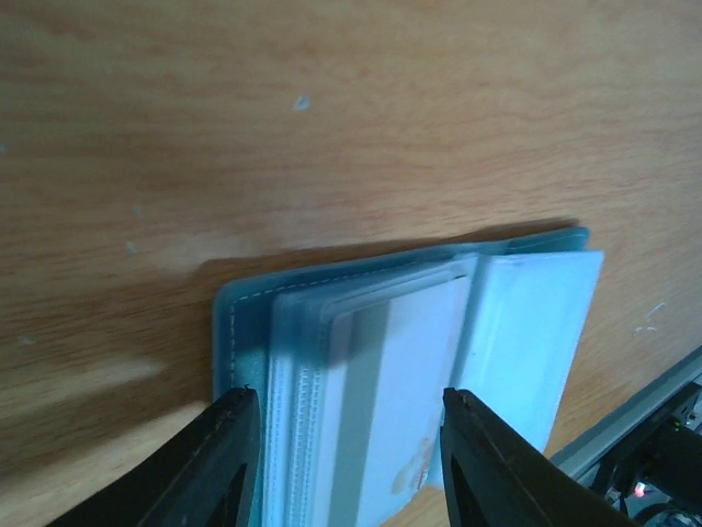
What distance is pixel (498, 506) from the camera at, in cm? 6.6
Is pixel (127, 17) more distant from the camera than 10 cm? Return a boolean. False
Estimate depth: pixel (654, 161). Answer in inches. 8.0
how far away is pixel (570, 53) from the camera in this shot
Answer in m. 0.136
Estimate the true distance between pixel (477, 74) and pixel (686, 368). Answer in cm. 46.6
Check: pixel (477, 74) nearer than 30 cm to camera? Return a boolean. True
